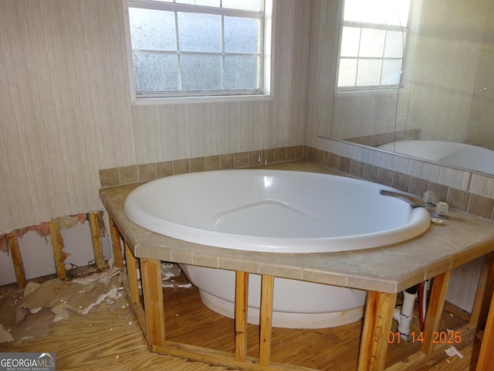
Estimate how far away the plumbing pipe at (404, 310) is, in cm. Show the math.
Endpoints: (416, 285), (404, 341)
Physical size ≈ 27.6 cm
Apparent size = √((416 − 404)² + (341 − 285)²) = 57 px
Focal length ≈ 350 px
Distance from the camera = focal length × physical size / apparent size = 350 × 27.6 / 57 = 169.5 cm
